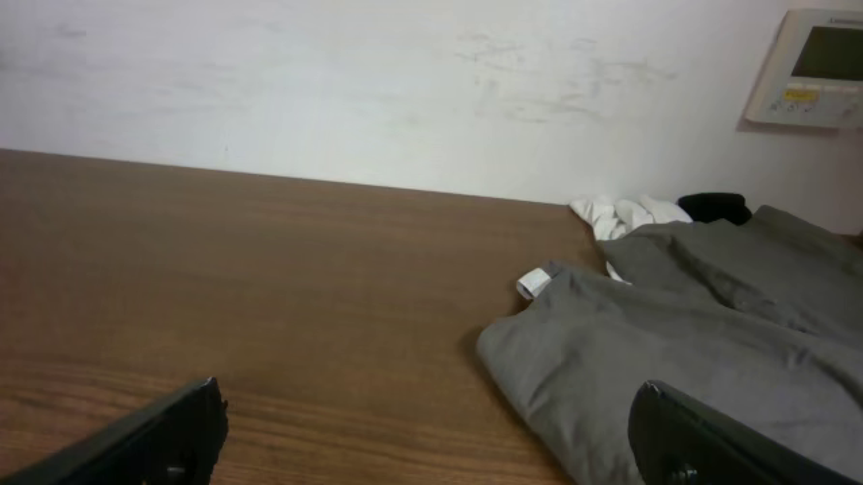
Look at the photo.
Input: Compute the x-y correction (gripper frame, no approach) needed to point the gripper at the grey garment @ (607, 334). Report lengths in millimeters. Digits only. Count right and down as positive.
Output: [123, 113]
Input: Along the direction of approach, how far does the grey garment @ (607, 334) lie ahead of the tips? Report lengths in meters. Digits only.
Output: 0.177
